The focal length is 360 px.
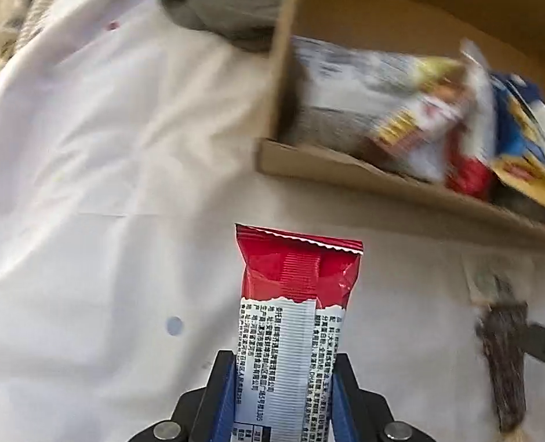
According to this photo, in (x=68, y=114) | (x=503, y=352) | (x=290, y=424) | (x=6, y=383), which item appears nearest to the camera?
(x=290, y=424)

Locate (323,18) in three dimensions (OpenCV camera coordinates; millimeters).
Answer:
(38, -163, 250)

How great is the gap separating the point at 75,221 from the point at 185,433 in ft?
0.594

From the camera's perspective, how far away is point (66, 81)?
256 mm

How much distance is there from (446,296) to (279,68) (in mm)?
183

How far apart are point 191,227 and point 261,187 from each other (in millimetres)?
54

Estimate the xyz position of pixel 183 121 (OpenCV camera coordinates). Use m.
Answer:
(-0.065, -0.075, 0.252)

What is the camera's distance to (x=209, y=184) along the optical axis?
0.760 ft

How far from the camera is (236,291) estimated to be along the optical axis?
0.207 meters

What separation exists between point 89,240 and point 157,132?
0.093m

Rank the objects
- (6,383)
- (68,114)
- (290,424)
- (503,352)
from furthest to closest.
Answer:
(68,114), (503,352), (6,383), (290,424)

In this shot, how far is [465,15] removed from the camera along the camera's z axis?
0.233 metres

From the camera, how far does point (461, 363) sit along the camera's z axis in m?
0.205

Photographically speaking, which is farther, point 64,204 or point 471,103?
point 64,204

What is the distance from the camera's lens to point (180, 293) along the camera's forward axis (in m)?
0.201

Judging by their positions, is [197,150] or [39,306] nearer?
[39,306]

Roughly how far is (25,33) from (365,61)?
383mm

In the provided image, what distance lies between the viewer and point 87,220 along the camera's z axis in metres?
0.209

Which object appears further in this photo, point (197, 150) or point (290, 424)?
point (197, 150)

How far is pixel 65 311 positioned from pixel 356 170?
0.184 m

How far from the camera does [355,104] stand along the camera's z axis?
180mm

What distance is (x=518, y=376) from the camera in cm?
19.1

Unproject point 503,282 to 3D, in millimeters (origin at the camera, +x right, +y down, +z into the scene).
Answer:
(183, 43, 238)
